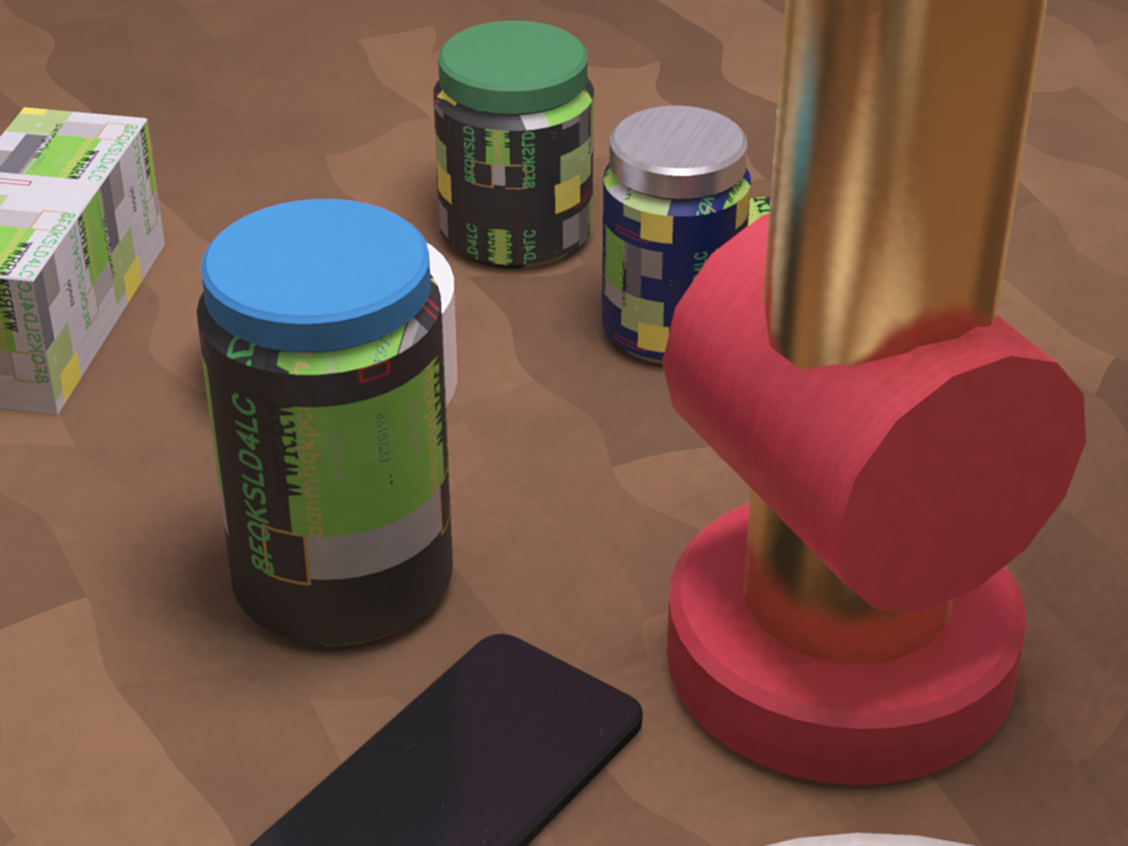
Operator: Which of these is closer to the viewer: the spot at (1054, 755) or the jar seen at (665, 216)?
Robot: the spot at (1054, 755)
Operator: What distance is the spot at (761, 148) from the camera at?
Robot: 1056 millimetres
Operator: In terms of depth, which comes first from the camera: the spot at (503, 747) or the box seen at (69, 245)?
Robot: the spot at (503, 747)
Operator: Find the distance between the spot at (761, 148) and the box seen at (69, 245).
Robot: 370 millimetres
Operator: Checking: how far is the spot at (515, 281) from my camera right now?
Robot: 957 millimetres
